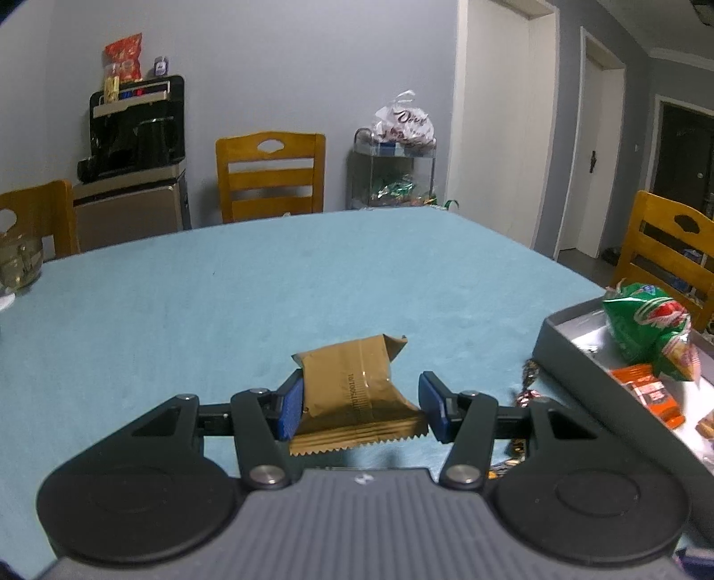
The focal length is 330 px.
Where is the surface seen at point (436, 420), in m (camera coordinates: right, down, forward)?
(0.026, 0.044, 0.111)

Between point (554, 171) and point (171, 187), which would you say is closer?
point (171, 187)

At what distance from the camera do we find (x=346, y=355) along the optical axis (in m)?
0.15

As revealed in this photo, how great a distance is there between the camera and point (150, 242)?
1.520 ft

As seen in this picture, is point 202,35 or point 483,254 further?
point 202,35

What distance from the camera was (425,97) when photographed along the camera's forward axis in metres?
1.45

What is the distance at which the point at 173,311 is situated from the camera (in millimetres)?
298

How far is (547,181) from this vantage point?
2042mm

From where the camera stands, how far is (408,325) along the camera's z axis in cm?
29.8

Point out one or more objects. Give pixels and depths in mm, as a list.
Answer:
- light-blue cloth tabletop (268, 290): 343 mm
- shallow grey cardboard box (580, 357): 203 mm

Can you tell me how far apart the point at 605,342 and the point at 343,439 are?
28.8 centimetres

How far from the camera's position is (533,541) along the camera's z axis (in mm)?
34

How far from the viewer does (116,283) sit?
34.1cm

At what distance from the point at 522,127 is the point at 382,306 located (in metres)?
2.33

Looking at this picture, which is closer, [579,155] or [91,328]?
[91,328]

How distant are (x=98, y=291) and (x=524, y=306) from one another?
1.696 feet

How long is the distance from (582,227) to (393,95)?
8.792 ft

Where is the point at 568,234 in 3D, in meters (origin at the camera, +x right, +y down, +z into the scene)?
(2.054, -0.626, 2.814)
